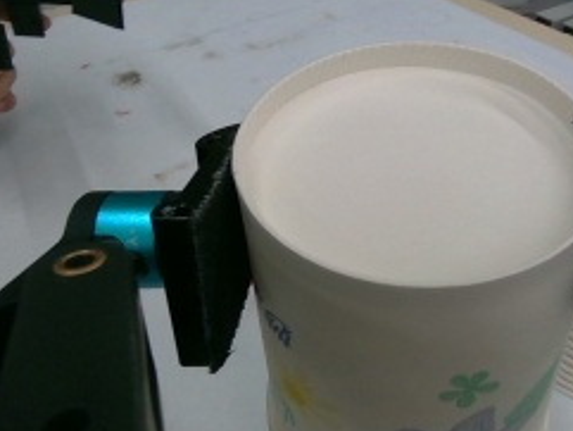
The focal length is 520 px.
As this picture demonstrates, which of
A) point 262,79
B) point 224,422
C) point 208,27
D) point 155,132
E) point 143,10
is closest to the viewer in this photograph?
point 224,422

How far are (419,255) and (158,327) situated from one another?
22.2cm

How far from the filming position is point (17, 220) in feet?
1.119

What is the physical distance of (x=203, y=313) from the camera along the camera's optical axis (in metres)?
0.084

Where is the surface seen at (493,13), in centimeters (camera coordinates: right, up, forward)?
(21.7, 21.3, 50.7)

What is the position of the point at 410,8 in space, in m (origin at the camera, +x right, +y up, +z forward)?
(0.132, 0.221, 0.528)

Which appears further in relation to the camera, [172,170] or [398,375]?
[172,170]

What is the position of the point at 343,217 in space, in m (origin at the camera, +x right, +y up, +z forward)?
(0.009, 0.000, 0.076)

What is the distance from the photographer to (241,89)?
1.422 ft

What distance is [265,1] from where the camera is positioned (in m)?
0.566

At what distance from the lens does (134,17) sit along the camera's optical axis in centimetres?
55.4

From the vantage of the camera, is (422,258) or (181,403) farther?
(181,403)

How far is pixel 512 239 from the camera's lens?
69mm

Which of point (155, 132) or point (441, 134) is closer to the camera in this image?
point (441, 134)

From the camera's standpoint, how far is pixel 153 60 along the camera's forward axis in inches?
19.01

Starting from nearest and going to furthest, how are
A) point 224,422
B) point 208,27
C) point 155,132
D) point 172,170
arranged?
point 224,422, point 172,170, point 155,132, point 208,27

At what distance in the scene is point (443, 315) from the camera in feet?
0.220

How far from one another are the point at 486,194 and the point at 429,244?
0.013 metres

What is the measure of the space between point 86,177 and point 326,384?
0.316 meters

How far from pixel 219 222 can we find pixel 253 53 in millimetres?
422

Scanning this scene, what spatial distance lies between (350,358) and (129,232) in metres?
0.037

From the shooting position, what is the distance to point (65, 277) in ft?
0.224

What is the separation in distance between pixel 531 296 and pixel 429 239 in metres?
0.016
